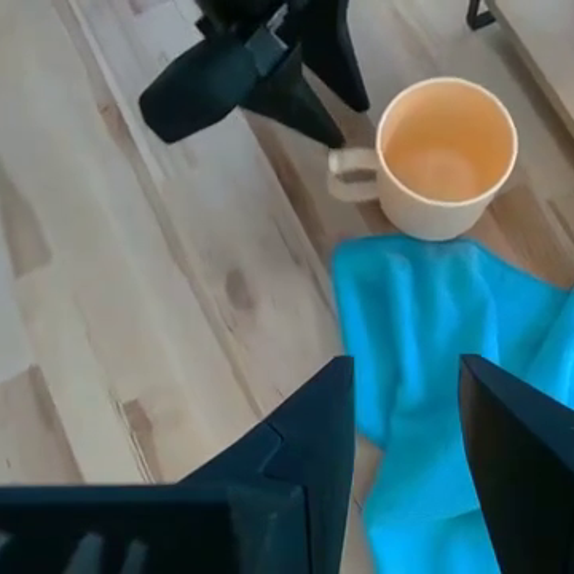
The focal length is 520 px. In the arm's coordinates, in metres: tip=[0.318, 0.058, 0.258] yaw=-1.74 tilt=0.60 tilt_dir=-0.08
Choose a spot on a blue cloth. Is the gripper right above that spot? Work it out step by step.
Blue cloth: at (437, 303)
Spot straight below the gripper: (400, 401)
Offset right in the image ≈ 0.028 m
Offset up in the image ≈ 0.070 m
Image right, in the arm's axes = (cos(yaw), sin(yaw)) = (cos(-1.74), sin(-1.74)) = (-0.168, -0.986)
Image up, in the arm's axes = (-sin(yaw), cos(yaw)) = (0.986, -0.168)
Move = offset right · image right + offset up · image up = 0.028 · (-0.168, -0.986) + 0.070 · (0.986, -0.168) = (0.064, -0.039) m
New position = tip + move = (0.318, 0.058) + (0.064, -0.039) = (0.382, 0.019) m
Length of the move = √(0.064² + (-0.039)²) = 0.075 m
Lined up (within 0.02 m)? 0.075 ≥ 0.02, so no
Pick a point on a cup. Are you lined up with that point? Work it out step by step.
Cup: at (434, 172)
Spot straight below the gripper: (400, 401)
Offset right in the image ≈ 0.027 m
Offset up in the image ≈ 0.170 m
Image right, in the arm's axes = (cos(yaw), sin(yaw)) = (cos(-1.74), sin(-1.74)) = (-0.168, -0.986)
Image up, in the arm's axes = (-sin(yaw), cos(yaw)) = (0.986, -0.168)
Move = offset right · image right + offset up · image up = 0.027 · (-0.168, -0.986) + 0.170 · (0.986, -0.168) = (0.163, -0.055) m
New position = tip + move = (0.318, 0.058) + (0.163, -0.055) = (0.481, 0.003) m
Length of the move = √(0.163² + (-0.055)²) = 0.172 m
Lined up (within 0.02 m)? 0.172 ≥ 0.02, so no
